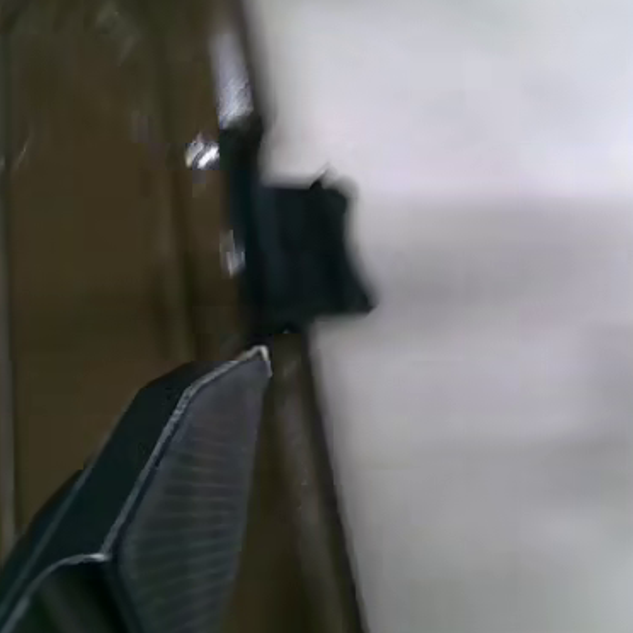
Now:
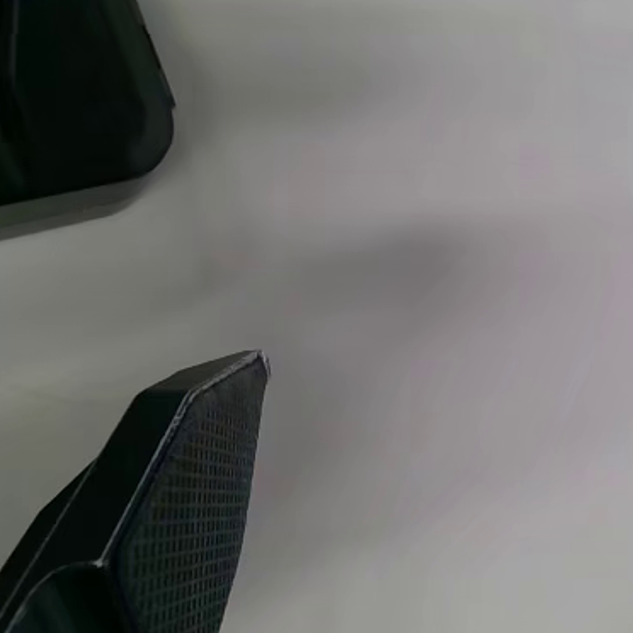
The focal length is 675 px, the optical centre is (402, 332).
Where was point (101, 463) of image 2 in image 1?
on the gripper
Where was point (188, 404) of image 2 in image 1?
on the gripper
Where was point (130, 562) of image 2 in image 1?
on the gripper
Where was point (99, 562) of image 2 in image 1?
on the gripper
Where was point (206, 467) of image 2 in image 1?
on the gripper
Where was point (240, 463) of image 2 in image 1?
on the gripper
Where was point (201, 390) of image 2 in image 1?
on the gripper
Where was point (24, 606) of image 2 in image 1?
on the gripper
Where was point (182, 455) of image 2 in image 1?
on the gripper
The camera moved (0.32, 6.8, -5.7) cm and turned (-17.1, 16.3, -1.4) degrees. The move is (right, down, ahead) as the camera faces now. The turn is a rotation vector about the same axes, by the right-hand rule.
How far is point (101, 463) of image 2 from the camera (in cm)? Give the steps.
Match in image 1: it moves with the camera, so can't triangulate
Depth by eye ≈ 6.5 cm
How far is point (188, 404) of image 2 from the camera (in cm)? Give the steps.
Match in image 1: it moves with the camera, so can't triangulate
Depth by eye ≈ 7.4 cm
